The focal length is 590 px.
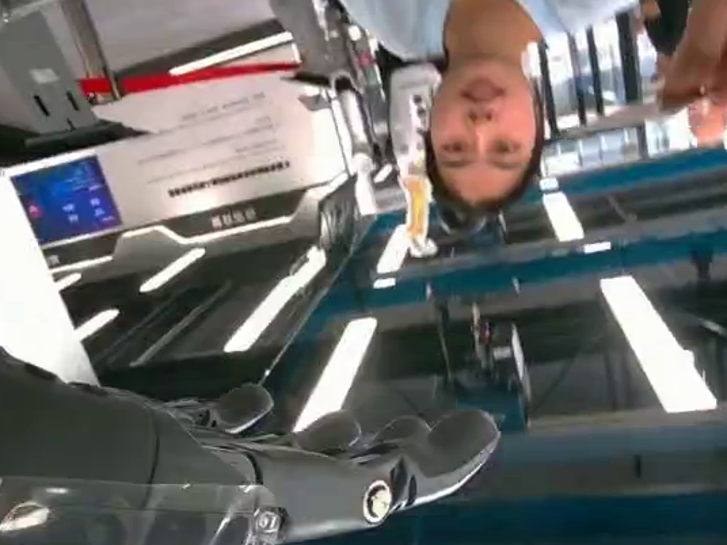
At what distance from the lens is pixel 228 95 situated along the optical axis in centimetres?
529.6

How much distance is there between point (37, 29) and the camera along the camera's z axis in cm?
128.2

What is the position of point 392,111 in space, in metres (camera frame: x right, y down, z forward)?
(0.097, -0.546, 2.014)

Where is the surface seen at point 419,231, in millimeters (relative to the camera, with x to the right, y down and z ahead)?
(191, -142, 2040)

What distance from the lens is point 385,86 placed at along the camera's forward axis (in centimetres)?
204.2

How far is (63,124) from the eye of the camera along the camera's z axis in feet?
4.32

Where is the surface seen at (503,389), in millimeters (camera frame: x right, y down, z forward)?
(512, 431, 2165)

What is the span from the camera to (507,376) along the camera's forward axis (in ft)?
7.01

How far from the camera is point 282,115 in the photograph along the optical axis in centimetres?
537.7

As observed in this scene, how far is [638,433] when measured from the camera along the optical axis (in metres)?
2.17

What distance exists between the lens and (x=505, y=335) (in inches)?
84.97

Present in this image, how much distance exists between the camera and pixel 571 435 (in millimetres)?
2218
